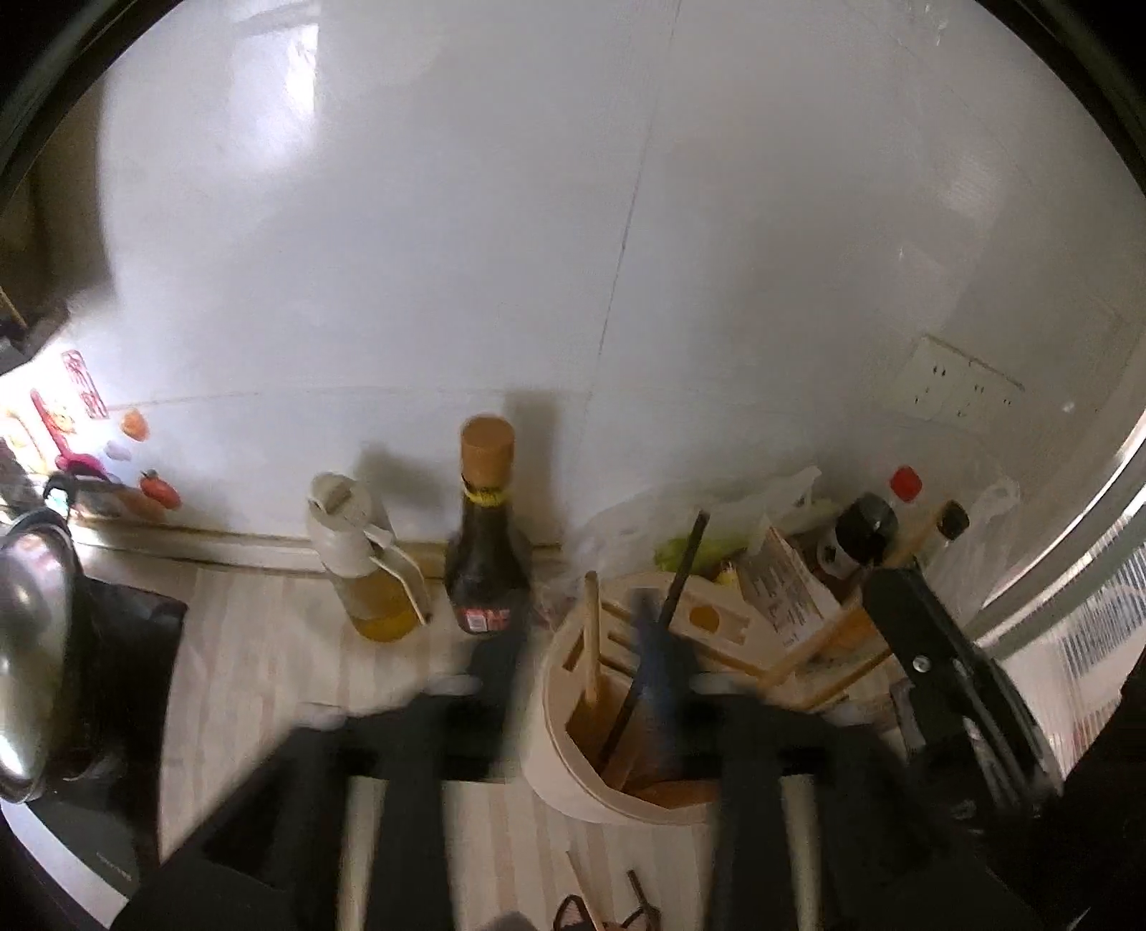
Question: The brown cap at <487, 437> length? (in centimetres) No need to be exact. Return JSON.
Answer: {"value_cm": 4}

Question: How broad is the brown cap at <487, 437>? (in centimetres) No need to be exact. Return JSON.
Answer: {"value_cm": 3}

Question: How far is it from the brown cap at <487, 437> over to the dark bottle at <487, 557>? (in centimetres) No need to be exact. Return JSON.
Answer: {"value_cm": 10}

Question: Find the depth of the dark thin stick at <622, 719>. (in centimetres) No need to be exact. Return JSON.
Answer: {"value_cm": 19}

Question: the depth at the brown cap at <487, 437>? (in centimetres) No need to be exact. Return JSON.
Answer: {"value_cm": 24}

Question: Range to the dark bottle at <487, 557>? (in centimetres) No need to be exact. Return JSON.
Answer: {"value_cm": 31}

